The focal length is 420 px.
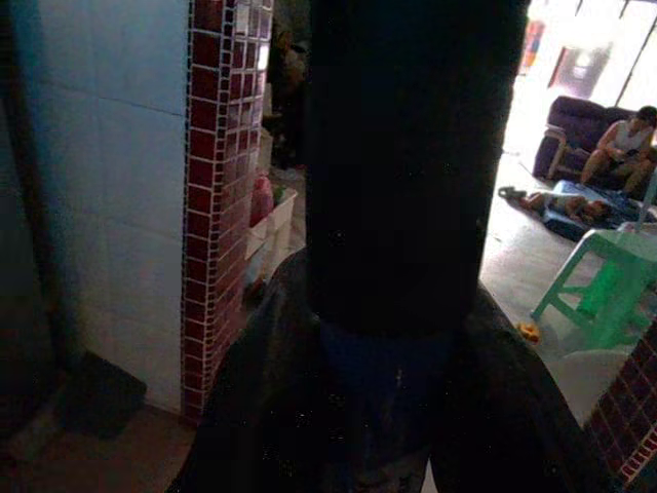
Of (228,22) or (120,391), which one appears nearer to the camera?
(228,22)

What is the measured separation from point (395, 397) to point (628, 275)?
65.74 inches

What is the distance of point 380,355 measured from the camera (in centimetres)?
6.1

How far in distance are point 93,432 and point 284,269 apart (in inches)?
41.91

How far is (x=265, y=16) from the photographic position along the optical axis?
0.716 m

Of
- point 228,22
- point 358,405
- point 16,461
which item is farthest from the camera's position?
point 16,461

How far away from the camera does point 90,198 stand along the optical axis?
80.9 cm

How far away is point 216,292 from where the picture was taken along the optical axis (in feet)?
2.695

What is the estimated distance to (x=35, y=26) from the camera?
0.698 m

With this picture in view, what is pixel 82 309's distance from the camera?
0.934 m

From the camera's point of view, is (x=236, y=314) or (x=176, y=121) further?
(x=236, y=314)

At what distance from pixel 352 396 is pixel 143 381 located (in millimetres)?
1067

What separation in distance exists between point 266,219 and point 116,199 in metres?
0.423

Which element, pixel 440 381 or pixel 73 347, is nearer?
pixel 440 381

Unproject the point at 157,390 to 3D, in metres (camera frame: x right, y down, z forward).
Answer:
(-0.403, 0.351, 0.986)

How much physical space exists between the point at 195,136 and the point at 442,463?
69.6 centimetres

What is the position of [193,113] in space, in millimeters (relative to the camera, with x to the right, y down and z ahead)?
(-218, -207, 674)

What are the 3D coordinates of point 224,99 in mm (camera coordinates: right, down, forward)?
(-164, -224, 656)

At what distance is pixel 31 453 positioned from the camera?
2.810 ft

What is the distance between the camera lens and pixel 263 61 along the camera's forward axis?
2.484ft

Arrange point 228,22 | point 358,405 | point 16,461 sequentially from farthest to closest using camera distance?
point 16,461
point 228,22
point 358,405

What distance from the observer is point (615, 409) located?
89.5 centimetres

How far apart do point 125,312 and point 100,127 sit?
393mm
